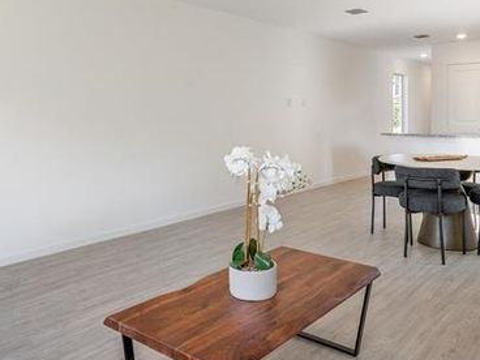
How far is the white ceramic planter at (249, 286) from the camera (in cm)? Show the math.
Opposite edges: (228, 283), (277, 283)
Actual size ~ 20.6 cm
Apparent size = 277 - 228 = 49 px
Focal length ~ 460 px
Depth = focal length * actual size / apparent size = 460 * 20.6 / 49 = 193.4 cm
